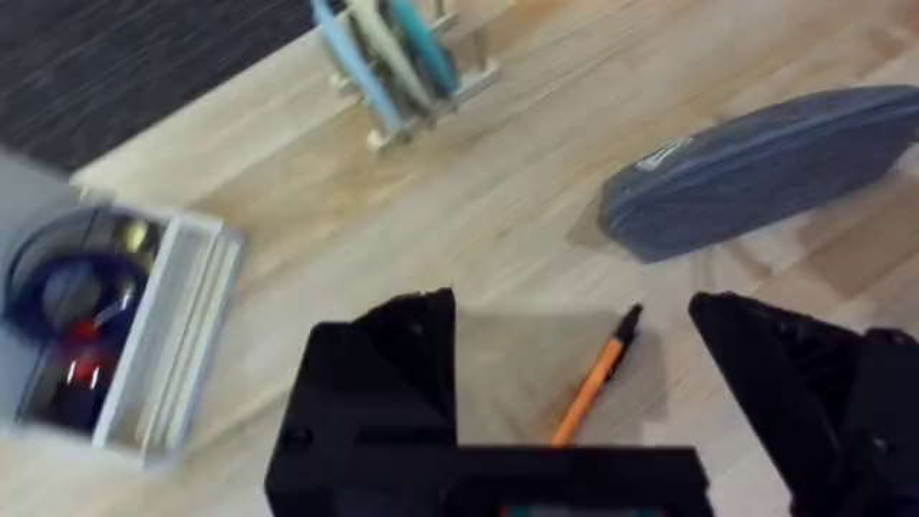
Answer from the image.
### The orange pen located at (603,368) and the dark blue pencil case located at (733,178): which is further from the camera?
the orange pen

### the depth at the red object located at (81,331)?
0.396 m

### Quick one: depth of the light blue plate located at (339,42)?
0.350 m

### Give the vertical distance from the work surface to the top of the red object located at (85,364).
0.043 m

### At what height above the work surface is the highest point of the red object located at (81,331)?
0.047 m

